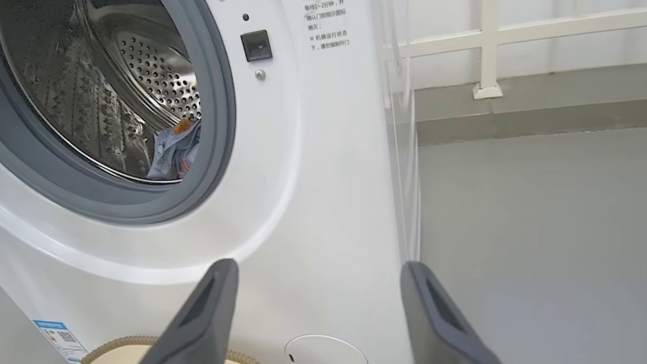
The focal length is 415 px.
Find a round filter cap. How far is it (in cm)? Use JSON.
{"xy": [325, 359], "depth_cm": 49.0}
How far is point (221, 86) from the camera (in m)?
0.34
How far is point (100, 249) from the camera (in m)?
0.50
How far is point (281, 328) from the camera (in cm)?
47.7
